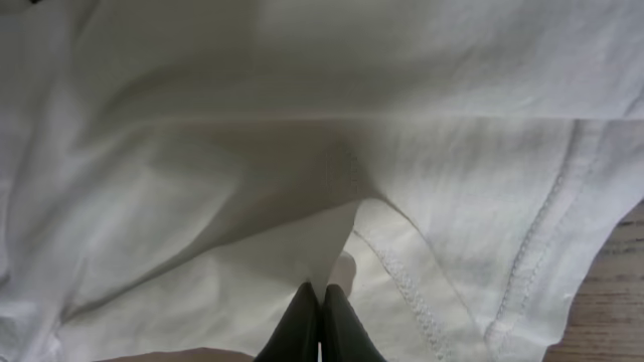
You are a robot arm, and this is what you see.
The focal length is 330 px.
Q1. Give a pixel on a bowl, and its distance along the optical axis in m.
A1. I'd need a view that shows the bowl, and this one doesn't.

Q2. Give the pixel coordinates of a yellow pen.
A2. This image doesn't seem to have a yellow pen in it.

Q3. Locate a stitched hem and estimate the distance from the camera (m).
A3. (x=405, y=286), 0.119m

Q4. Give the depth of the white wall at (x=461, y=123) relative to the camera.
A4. The camera can't see the white wall from here.

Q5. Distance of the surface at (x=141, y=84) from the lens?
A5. That's 0.124m.

